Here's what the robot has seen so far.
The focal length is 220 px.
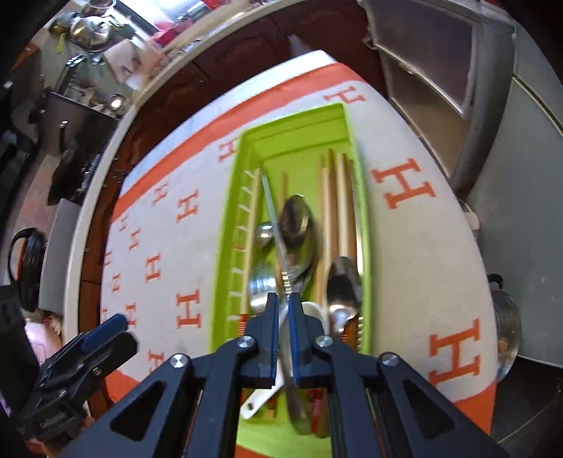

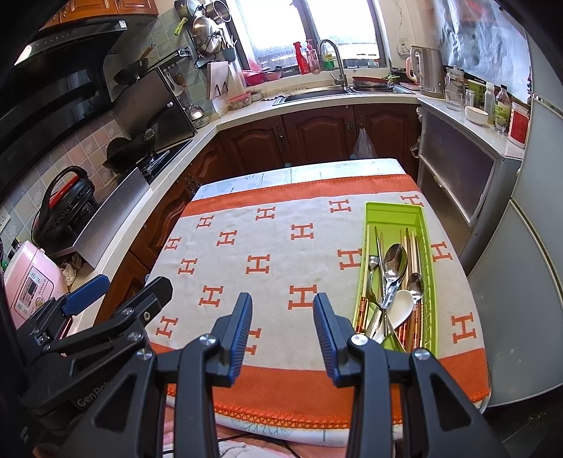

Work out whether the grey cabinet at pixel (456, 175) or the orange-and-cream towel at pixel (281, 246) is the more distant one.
grey cabinet
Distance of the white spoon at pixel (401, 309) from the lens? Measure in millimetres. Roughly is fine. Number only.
264
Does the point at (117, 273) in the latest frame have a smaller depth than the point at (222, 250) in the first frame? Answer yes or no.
no
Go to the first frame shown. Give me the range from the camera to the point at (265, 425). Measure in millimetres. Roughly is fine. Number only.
143
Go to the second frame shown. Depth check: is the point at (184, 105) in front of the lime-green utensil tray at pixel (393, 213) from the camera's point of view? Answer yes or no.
no
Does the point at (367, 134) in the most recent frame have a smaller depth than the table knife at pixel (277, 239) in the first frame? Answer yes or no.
no
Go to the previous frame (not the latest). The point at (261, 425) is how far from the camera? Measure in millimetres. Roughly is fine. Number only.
144
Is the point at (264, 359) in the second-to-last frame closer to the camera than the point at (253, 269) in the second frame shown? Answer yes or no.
yes
